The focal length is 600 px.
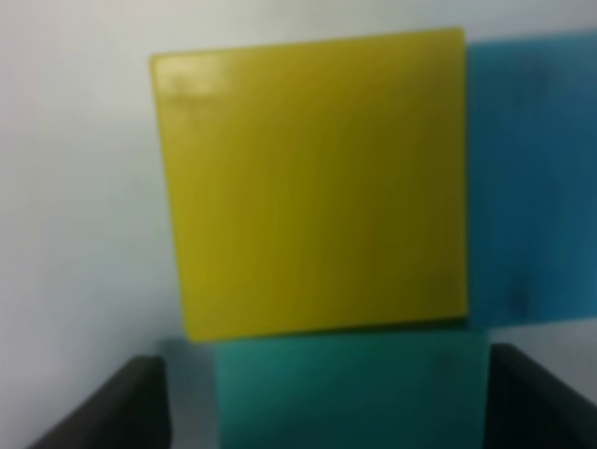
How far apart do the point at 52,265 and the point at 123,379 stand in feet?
0.104

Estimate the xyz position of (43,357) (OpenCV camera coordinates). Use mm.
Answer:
(-57, 30, 134)

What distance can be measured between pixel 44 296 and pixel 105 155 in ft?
0.112

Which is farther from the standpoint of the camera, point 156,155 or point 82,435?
point 156,155

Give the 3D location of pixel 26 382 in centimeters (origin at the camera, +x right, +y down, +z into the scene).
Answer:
(-6.2, 3.6, 13.6)

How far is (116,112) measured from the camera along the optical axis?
12.5 centimetres

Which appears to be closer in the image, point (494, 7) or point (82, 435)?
point (82, 435)

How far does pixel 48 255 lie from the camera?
13.0 cm

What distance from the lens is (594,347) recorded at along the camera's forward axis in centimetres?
13.6

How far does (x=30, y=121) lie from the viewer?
12.5 centimetres

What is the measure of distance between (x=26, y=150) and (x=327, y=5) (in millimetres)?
70

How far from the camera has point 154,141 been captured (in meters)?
0.126

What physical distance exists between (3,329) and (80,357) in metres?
0.018

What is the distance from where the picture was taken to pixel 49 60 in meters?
0.123

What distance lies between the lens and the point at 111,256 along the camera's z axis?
131 mm

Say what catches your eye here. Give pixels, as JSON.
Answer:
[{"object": "teal cube", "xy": [349, 399]}, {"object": "yellow cube", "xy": [314, 182]}, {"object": "sky-blue cube", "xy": [538, 178]}]

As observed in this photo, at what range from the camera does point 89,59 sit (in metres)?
0.124
